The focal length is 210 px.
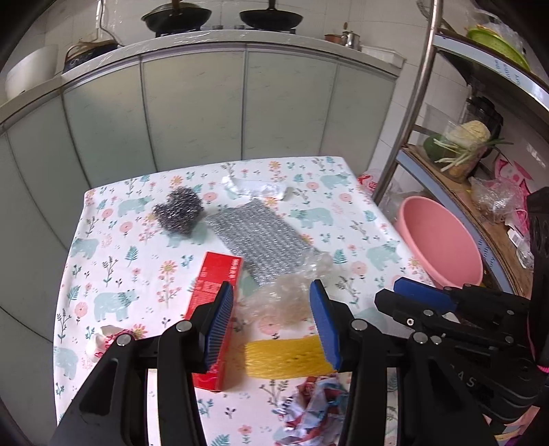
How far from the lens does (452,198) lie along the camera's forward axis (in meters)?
0.372

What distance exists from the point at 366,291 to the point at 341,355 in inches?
7.46

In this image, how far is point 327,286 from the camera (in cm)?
23.3

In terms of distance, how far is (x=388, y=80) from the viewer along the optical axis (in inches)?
29.65

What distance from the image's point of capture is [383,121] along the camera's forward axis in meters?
0.949

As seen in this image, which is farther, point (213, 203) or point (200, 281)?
point (213, 203)

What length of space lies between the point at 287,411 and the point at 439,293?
160 mm

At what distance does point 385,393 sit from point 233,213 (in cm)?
26.3

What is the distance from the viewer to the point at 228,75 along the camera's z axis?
0.625 meters

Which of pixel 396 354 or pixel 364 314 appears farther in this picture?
pixel 364 314

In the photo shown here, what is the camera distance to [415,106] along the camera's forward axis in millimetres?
411

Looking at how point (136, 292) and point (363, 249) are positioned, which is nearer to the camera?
point (136, 292)

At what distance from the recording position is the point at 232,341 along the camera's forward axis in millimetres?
181

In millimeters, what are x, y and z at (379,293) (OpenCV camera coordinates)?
(81, 46, 142)

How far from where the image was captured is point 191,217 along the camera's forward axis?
257mm

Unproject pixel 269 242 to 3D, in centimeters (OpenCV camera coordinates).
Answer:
(-0.5, 1.1, 25.8)

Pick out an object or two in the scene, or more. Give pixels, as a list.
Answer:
- yellow foam net [288,357]
- crumpled clear plastic wrap [285,302]

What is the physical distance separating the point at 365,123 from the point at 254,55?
2.209 feet
